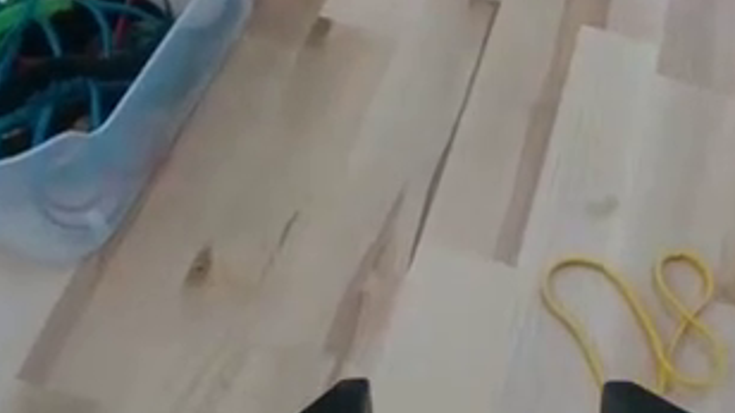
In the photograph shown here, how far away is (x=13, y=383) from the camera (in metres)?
0.301

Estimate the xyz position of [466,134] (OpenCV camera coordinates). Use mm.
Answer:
(48, -33, 370)

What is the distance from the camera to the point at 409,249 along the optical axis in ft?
1.102

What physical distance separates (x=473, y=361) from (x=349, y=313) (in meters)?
0.055

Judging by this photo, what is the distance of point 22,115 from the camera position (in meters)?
0.335

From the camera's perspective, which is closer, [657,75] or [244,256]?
[244,256]

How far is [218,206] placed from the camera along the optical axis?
0.346 m

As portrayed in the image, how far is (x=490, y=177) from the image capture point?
0.357 metres

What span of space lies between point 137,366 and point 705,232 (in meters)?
0.252

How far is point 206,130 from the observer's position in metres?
0.369

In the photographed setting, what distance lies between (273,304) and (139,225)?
2.74 inches

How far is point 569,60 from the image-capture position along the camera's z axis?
397 mm

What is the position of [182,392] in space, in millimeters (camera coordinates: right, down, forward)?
(-71, 73, 300)

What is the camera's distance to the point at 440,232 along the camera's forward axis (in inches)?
13.41

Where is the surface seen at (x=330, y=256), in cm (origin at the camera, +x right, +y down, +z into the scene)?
(-1.5, 2.2, 33.4)

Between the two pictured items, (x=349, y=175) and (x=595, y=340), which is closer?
(x=595, y=340)

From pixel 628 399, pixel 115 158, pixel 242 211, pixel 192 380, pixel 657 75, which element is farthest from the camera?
pixel 657 75

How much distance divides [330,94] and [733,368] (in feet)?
0.726

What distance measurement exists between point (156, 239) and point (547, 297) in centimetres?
16.9

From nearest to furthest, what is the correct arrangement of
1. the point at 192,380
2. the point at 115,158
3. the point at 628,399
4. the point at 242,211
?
the point at 628,399, the point at 192,380, the point at 115,158, the point at 242,211

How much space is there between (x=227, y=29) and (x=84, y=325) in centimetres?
15.7

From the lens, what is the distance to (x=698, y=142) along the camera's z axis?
371 mm

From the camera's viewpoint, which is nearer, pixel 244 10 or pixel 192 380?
pixel 192 380
